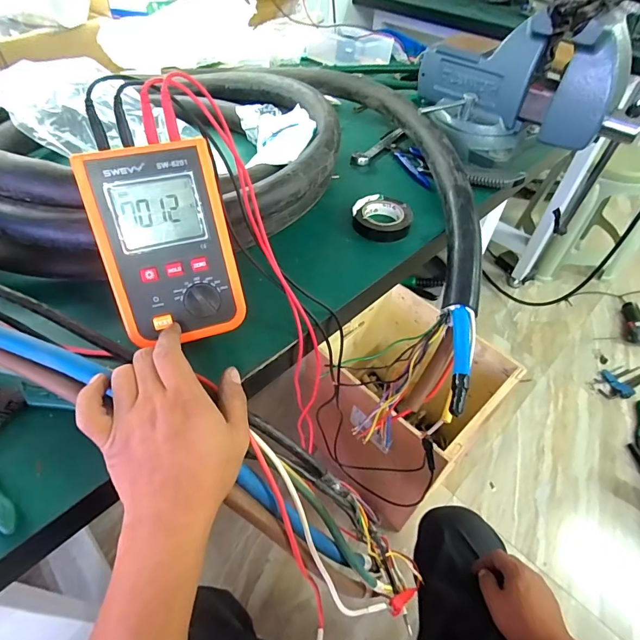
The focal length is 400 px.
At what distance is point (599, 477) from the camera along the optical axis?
1186 millimetres

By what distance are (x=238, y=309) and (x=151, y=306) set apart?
7.0 cm

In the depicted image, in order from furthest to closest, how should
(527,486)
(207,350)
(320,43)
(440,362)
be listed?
(527,486) → (320,43) → (440,362) → (207,350)

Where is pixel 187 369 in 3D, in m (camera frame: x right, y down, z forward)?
(-0.095, 0.036, 0.285)

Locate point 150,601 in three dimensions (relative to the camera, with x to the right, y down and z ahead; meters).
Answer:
(-0.098, 0.162, 0.231)

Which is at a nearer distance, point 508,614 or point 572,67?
point 508,614

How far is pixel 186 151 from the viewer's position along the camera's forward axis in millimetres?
312

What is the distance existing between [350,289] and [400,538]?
0.885 meters

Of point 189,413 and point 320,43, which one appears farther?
point 320,43

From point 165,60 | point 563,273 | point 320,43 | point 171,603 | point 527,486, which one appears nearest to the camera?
point 171,603

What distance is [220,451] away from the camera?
278mm

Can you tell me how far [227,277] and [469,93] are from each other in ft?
1.728

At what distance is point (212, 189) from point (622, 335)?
177.8 cm

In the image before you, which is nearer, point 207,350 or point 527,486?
point 207,350

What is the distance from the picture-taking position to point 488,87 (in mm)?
601

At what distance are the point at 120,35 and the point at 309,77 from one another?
0.349m

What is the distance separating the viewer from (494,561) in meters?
0.515

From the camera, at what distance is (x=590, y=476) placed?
46.80 inches

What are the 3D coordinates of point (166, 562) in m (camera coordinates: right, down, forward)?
(-0.092, 0.146, 0.241)

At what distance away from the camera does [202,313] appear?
0.332 metres

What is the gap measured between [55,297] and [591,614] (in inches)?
49.95

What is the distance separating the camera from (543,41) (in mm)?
527

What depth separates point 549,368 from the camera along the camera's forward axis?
4.647ft
